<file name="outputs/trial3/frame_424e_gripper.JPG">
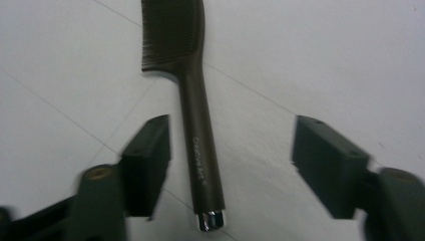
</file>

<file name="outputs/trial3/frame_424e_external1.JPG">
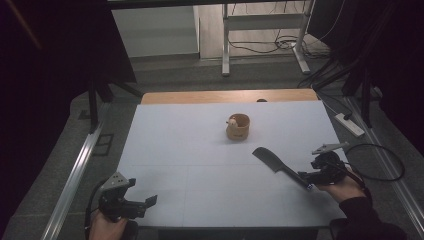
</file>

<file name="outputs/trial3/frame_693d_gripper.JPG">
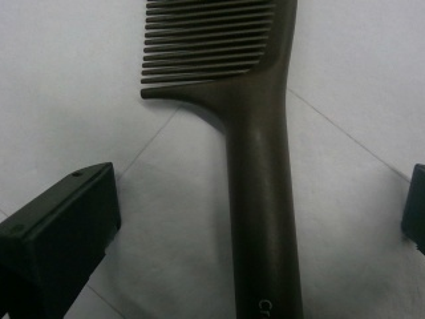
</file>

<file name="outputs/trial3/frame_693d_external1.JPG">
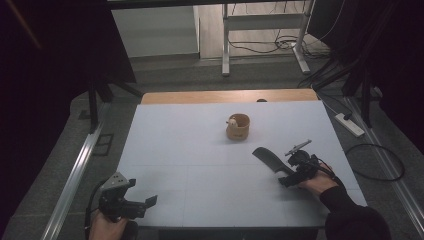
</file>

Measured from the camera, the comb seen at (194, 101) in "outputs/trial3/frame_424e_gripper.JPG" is 0.153 metres away.
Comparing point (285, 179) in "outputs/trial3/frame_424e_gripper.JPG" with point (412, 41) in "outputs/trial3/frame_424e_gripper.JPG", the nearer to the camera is point (285, 179) in "outputs/trial3/frame_424e_gripper.JPG".
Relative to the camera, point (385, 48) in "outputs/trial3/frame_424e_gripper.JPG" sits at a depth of 0.170 metres.
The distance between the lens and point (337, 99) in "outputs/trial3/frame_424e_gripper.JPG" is 0.160 metres.
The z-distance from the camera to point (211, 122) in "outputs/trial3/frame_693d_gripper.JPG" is 0.099 metres.
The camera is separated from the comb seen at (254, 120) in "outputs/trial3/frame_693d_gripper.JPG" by 0.084 metres.
